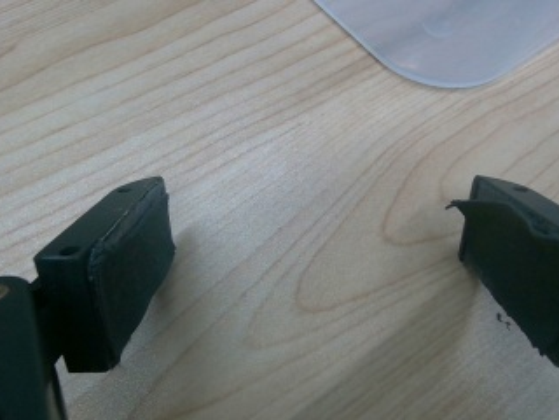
<question>How far from the camera would you say the spot at [152, 315] is, in centimetres? Leave out the unit.</question>
<answer>9.6</answer>
<question>Say the depth of the spot at [453, 28]. Measure in centimetres. Leave out the unit.</question>
<answer>13.5</answer>
<question>Where along the depth axis is the spot at [338, 233], counting from the camera, in centimetres? Leave out the unit.</question>
<answer>10.4</answer>
<question>For this image, determine the depth of the spot at [502, 356]. Measure in centimetres. Leave out the unit.</question>
<answer>9.1</answer>
<question>How far away from the viewer does the spot at [154, 181] sit, in centimetres? Leave out the unit.</question>
<answer>9.1</answer>
